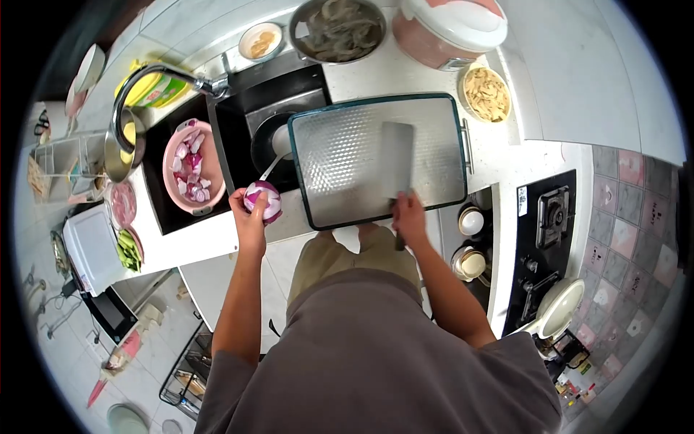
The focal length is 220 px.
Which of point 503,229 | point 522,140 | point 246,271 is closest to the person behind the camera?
point 246,271

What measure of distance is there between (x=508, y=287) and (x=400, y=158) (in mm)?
665

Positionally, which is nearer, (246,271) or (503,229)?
(246,271)

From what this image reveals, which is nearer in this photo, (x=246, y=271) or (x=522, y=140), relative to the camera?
(x=246, y=271)

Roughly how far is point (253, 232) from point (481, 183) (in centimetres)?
58.7

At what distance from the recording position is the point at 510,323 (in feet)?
3.365

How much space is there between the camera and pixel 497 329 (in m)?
0.737

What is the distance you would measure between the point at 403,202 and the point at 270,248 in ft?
3.790

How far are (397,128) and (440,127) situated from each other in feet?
0.394

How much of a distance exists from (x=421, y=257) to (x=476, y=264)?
996 millimetres

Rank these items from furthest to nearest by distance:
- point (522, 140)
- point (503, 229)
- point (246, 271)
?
point (503, 229), point (522, 140), point (246, 271)

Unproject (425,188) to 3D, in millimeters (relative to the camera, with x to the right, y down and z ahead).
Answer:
(175, -72, 525)

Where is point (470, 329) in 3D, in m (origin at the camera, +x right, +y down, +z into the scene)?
(0.207, 0.199, 0.318)

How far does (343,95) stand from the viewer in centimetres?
47.9

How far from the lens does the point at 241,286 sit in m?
0.345

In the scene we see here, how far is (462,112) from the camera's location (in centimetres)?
50.2

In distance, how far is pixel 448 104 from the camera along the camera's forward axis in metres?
0.472

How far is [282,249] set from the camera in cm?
139.9

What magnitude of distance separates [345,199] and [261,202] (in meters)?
0.210

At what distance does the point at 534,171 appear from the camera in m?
0.559

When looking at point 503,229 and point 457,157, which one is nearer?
point 457,157

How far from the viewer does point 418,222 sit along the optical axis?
0.469 metres

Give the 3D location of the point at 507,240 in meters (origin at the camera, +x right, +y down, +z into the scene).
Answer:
(0.518, 0.077, 0.617)
